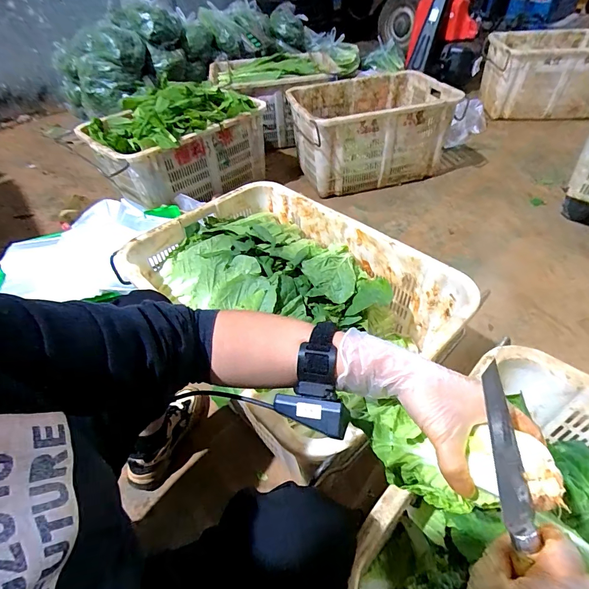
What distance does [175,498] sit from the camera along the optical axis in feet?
2.552

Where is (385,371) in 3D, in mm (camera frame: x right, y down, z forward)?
(80, 67, 303)

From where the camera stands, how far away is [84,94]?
2.258 metres

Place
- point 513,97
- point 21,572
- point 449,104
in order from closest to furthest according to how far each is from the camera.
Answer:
point 21,572 < point 449,104 < point 513,97

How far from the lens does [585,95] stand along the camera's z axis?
1.970 meters

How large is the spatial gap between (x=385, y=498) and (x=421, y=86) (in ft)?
6.626

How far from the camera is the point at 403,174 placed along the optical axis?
5.419 ft

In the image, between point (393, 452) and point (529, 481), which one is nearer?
point (529, 481)

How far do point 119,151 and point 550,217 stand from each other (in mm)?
1672

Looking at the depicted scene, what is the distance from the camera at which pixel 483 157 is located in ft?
5.872

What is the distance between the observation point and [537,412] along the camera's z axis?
58.1cm

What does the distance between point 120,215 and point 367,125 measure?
39.40 inches

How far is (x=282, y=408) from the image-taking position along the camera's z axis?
0.339 m

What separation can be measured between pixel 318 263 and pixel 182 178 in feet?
2.883

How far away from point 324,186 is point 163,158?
0.688 metres

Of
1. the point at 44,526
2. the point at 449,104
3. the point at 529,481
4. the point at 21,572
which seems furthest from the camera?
the point at 449,104

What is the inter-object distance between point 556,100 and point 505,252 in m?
1.465

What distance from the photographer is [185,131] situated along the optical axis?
4.255 feet

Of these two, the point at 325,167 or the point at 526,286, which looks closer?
the point at 526,286

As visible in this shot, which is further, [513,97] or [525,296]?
[513,97]

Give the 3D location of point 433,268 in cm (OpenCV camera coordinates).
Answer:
(29.0, -5.3, 72.3)

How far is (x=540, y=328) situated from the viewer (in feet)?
3.380

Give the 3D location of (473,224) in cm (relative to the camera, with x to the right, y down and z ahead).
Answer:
(72.1, -28.0, 139.7)
